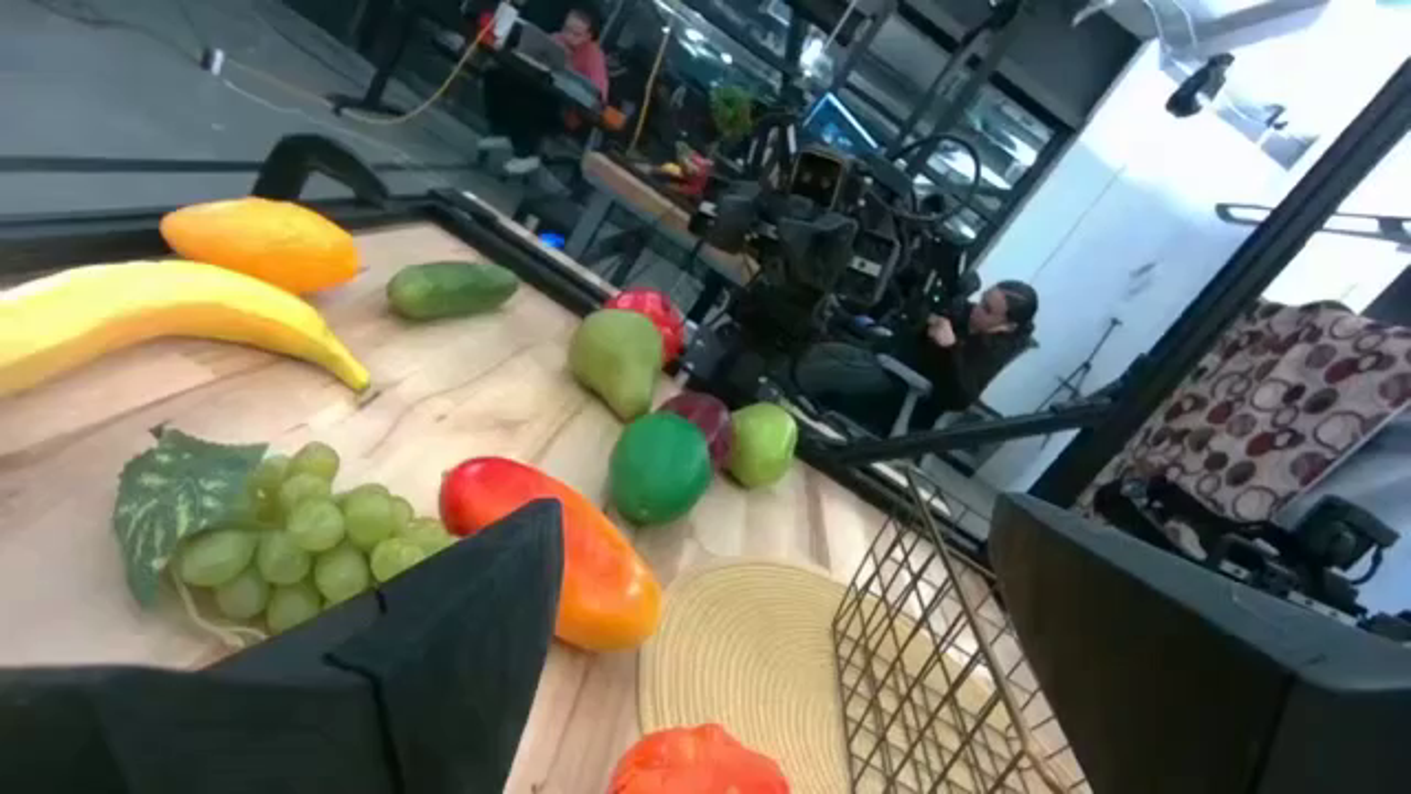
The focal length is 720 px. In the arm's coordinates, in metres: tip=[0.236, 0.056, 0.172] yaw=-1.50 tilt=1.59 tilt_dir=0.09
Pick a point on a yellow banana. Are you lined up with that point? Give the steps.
Yellow banana: pixel (80, 312)
Going straight down, the gripper lands: below the image
Gap right in the image ≈ -0.230 m
Gap up in the image ≈ 0.194 m
Image right, in the arm's axes = (cos(yaw), sin(yaw)) = (cos(-1.50), sin(-1.50)) = (0.071, -0.997)
Image up, in the arm's axes = (-sin(yaw), cos(yaw)) = (0.997, 0.071)
Move = gap right · image right + gap up · image up = -0.230 · (0.071, -0.997) + 0.194 · (0.997, 0.071) = (0.177, 0.243) m
New position = tip + move = (0.236, 0.056) + (0.177, 0.243) = (0.413, 0.299) m
Distance to move = √(0.177² + 0.243²) = 0.301 m
Lined up (within 0.02 m)? 0.301 ≥ 0.02, so no
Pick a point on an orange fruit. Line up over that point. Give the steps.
Orange fruit: pixel (267, 239)
Going straight down, the gripper lands: below the image
Gap right in the image ≈ -0.237 m
Gap up in the image ≈ 0.328 m
Image right, in the arm's axes = (cos(yaw), sin(yaw)) = (cos(-1.50), sin(-1.50)) = (0.071, -0.997)
Image up, in the arm's axes = (-sin(yaw), cos(yaw)) = (0.997, 0.071)
Move = gap right · image right + gap up · image up = -0.237 · (0.071, -0.997) + 0.328 · (0.997, 0.071) = (0.310, 0.260) m
New position = tip + move = (0.236, 0.056) + (0.310, 0.260) = (0.546, 0.316) m
Distance to move = √(0.310² + 0.260²) = 0.405 m
Lined up before moving (within 0.02 m)? 0.405 ≥ 0.02, so no
